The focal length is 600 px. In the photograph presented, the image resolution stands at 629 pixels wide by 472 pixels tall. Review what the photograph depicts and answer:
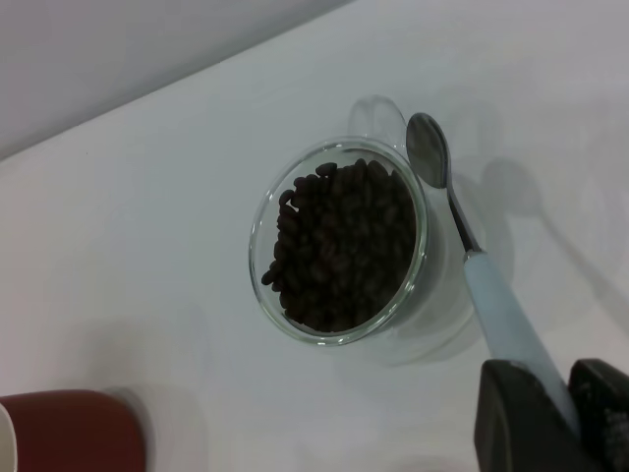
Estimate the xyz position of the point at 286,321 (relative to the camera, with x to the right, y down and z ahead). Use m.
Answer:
(-0.010, 0.033, 0.249)

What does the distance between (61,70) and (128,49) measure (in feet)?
0.208

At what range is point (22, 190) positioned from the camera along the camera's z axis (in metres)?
0.552

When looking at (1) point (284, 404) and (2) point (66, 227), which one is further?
(2) point (66, 227)

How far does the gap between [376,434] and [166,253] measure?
198 mm

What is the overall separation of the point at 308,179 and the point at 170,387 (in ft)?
0.637

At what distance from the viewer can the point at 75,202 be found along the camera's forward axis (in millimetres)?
496

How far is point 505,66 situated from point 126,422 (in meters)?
0.303

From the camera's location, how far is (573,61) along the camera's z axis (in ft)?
0.910

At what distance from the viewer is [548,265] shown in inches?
10.40

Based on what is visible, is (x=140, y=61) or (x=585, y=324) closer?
(x=585, y=324)

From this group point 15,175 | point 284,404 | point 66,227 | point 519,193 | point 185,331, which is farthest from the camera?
point 15,175

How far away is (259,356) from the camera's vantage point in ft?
1.136

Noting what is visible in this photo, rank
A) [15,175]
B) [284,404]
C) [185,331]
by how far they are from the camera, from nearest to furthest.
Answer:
[284,404] < [185,331] < [15,175]

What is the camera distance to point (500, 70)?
29.8 cm

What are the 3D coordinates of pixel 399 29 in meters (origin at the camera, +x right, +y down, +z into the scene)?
(0.051, -0.120, 0.341)

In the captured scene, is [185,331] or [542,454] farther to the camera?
[185,331]

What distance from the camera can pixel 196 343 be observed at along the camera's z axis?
378 mm

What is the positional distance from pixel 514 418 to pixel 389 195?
15.2 cm

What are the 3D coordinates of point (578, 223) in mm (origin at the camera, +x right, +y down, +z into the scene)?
(116, -8, 261)

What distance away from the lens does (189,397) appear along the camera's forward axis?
1.217 ft

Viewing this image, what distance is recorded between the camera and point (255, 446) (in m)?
0.334

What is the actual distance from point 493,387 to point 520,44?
0.231 metres
